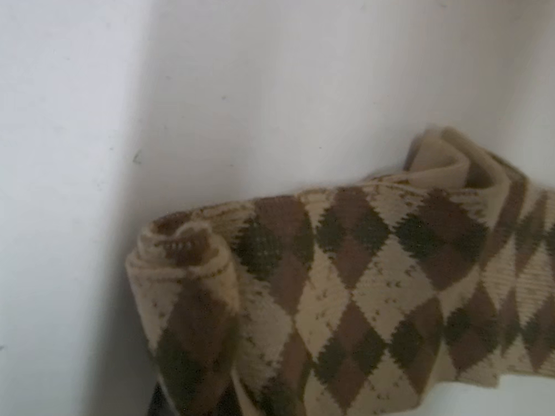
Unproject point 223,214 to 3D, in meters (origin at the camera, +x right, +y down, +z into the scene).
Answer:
(-0.015, 0.001, 0.098)

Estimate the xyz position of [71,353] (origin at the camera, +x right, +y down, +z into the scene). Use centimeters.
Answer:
(-5.2, 3.5, 8.7)

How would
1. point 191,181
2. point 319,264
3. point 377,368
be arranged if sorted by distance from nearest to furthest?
point 191,181, point 319,264, point 377,368

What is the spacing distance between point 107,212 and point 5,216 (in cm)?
2.3

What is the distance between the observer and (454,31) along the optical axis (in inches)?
5.77

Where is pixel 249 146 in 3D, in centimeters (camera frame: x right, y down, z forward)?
(-0.8, -1.7, 10.6)

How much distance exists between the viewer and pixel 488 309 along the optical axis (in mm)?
173

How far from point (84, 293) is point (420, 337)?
11.8 cm

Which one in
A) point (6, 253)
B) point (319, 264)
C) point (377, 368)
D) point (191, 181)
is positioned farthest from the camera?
point (377, 368)

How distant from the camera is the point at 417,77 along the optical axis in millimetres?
140

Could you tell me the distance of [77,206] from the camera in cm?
8.1

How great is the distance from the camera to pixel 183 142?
0.094 meters

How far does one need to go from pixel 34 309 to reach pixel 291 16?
9.9 centimetres

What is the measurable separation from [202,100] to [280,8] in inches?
1.31

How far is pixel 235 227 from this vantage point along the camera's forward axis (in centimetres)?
9.9

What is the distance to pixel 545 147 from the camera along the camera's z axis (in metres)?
0.196

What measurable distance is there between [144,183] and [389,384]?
0.111 metres

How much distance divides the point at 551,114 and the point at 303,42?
137 millimetres

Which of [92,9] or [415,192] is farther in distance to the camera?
[415,192]

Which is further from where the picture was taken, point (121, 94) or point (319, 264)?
point (319, 264)

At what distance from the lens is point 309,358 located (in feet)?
0.404

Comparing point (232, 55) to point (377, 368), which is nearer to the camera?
point (232, 55)

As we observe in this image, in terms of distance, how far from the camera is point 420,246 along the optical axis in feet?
0.467
